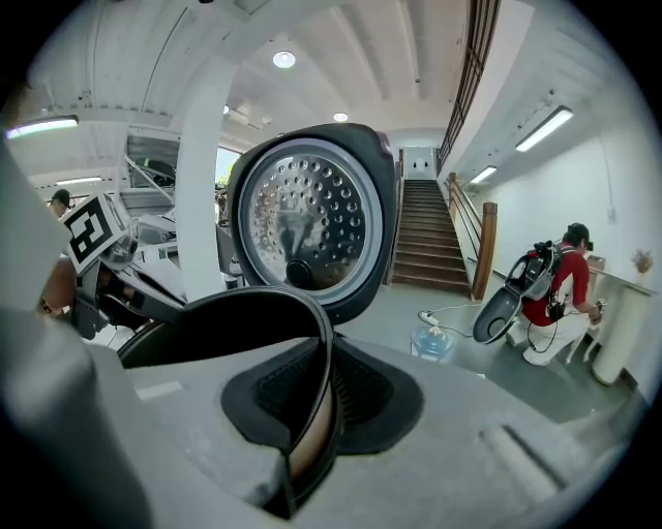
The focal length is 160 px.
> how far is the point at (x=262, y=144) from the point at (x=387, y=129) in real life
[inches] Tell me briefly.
From the point at (x=387, y=129) to the point at (x=262, y=144) it is 265.4 inches.
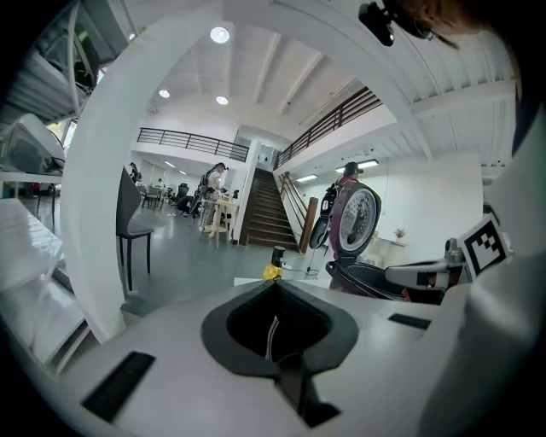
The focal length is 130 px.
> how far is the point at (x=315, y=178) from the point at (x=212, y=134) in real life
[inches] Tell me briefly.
From the point at (x=212, y=134) to the point at (x=315, y=178) it is 188.7 inches.
